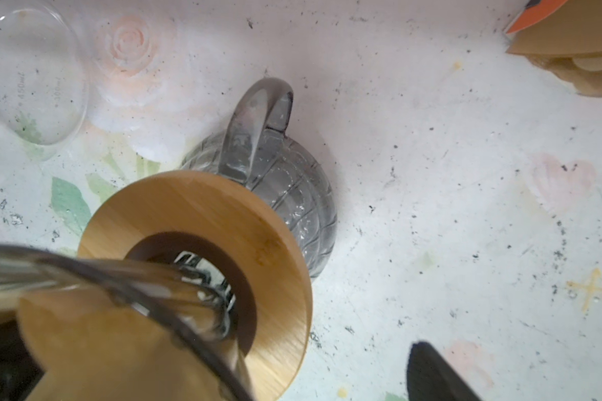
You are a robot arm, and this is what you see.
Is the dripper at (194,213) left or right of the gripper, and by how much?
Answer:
1.4 in left
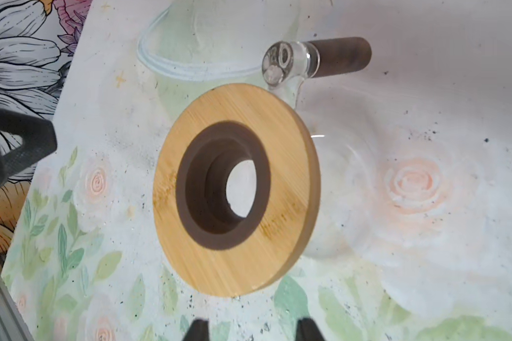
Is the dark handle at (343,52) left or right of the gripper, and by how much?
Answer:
2.4 in right
